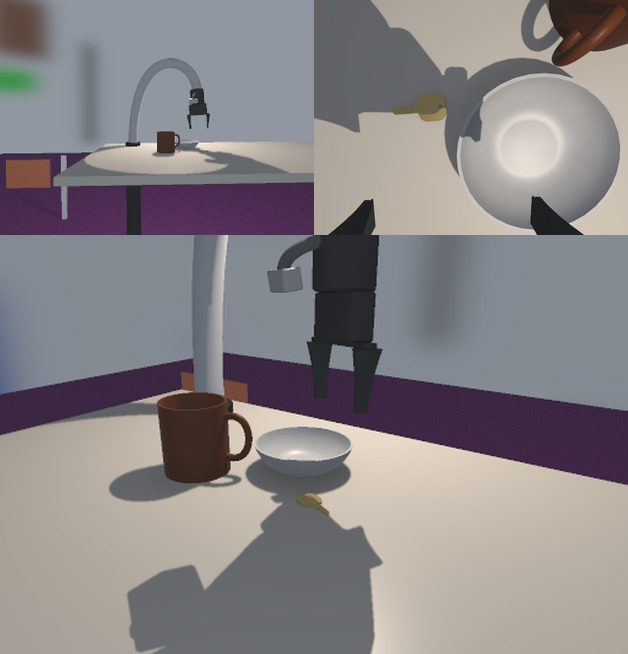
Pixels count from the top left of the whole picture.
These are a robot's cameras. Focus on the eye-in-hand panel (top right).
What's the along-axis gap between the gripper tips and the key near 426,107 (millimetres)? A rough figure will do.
~110 mm

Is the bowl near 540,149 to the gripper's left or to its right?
right

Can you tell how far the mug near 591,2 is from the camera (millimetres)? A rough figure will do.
~159 mm

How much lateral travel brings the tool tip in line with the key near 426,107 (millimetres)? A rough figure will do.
left: 25 mm

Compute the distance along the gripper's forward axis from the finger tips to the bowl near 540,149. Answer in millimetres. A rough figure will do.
~101 mm

